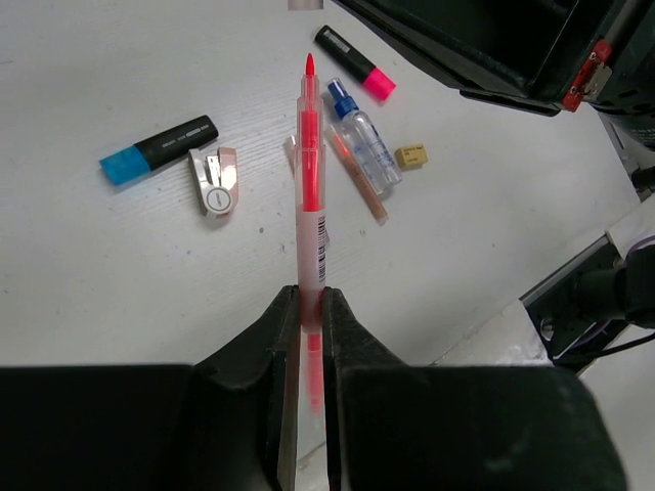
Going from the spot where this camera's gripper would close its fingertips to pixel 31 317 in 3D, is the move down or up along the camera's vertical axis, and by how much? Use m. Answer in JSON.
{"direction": "down", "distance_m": 0.035}

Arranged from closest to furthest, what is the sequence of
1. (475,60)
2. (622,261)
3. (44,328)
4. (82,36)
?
(475,60) < (44,328) < (82,36) < (622,261)

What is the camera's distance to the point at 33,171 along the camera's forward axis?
325 mm

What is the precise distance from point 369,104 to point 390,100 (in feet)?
0.10

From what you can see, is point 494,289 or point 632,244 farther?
point 632,244

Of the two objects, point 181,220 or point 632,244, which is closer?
point 181,220

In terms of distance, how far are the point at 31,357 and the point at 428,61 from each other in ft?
1.13

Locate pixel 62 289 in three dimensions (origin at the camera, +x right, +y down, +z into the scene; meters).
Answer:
(-0.216, 0.031, 0.320)

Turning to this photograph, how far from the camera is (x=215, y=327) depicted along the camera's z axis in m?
0.36

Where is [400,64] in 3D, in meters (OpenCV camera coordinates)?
(0.086, -0.227, 0.486)

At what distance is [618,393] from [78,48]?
733 mm

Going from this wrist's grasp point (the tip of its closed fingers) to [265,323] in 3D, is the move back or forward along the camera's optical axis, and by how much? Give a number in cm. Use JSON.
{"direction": "back", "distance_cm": 4.5}

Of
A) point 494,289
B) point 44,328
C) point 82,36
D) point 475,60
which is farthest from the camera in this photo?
point 494,289

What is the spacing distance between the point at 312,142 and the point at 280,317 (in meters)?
0.05

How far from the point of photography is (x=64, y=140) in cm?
33.8

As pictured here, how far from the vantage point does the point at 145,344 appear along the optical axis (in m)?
0.34

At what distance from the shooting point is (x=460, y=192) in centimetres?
48.6

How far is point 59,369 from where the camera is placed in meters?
0.03

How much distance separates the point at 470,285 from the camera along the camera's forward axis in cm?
46.8

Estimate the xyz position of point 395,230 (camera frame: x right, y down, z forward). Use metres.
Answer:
(0.072, -0.023, 0.443)

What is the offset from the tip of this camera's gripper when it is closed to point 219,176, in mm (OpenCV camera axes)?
(-94, -84, 211)

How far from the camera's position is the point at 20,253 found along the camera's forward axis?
1.028 ft

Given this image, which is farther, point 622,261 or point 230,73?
point 622,261

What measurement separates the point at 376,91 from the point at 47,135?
0.33 metres

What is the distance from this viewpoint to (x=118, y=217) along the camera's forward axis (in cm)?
34.3

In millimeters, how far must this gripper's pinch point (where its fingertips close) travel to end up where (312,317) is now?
11

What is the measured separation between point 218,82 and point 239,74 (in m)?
0.03
